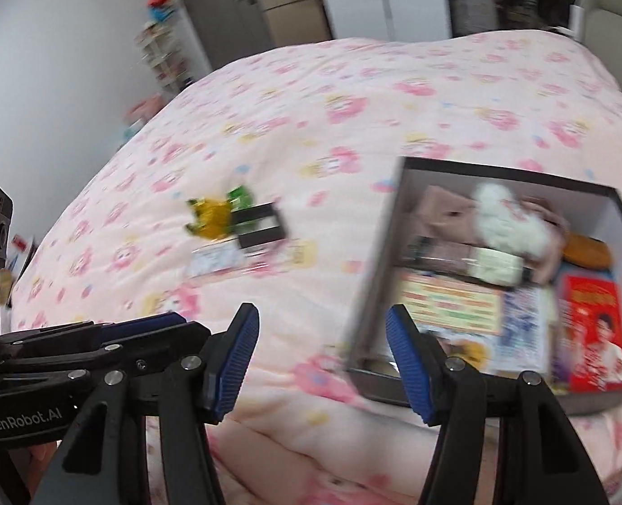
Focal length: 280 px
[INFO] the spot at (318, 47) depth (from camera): 86.9 centimetres
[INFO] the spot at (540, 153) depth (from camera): 31.7 centimetres
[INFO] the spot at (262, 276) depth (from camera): 35.2 centimetres
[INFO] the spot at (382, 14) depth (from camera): 124.1 centimetres
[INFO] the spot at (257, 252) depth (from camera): 38.3 centimetres
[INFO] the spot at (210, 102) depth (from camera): 83.9 centimetres
